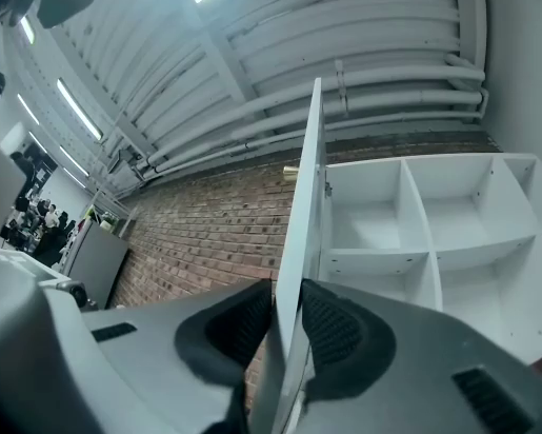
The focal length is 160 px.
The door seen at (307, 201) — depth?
12.7 cm

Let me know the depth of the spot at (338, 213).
65.3 cm

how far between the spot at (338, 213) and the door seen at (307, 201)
58.8 cm

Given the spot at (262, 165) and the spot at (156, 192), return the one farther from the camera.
the spot at (156, 192)

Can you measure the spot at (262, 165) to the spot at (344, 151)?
63.4 cm

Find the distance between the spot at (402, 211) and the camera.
44.1 cm

